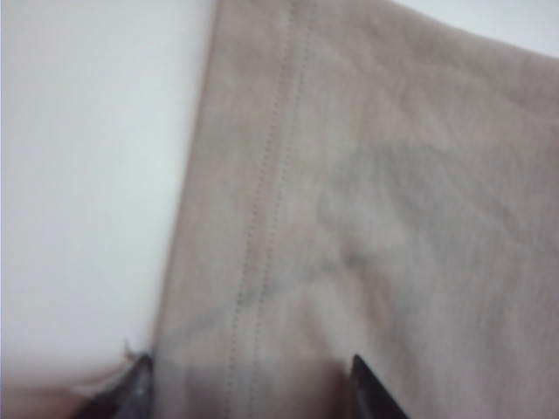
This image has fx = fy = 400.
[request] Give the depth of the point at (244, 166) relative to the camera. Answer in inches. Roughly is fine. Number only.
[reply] 5
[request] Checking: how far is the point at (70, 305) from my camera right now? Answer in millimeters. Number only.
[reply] 106
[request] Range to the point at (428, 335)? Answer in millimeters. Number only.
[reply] 123
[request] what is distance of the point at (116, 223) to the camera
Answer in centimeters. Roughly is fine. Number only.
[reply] 11
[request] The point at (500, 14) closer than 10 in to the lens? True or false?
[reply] True
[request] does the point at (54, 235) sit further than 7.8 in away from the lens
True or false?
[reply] False
